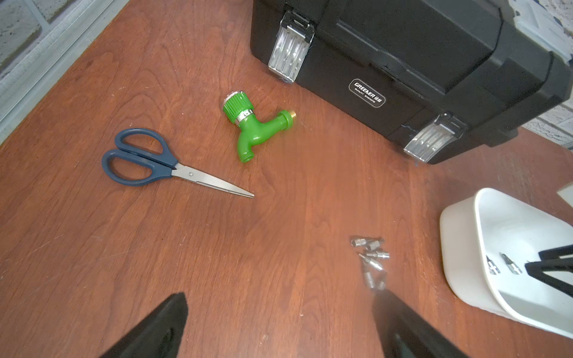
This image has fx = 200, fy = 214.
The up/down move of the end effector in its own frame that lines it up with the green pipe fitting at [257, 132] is 2.5cm up.
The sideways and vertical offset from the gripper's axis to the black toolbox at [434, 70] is 19.2cm to the right and 9.4cm up.
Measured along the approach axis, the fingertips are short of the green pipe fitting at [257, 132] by 20.7cm.
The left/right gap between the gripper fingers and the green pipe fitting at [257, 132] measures 3.3cm to the left.
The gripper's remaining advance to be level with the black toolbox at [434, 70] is 22.3cm.
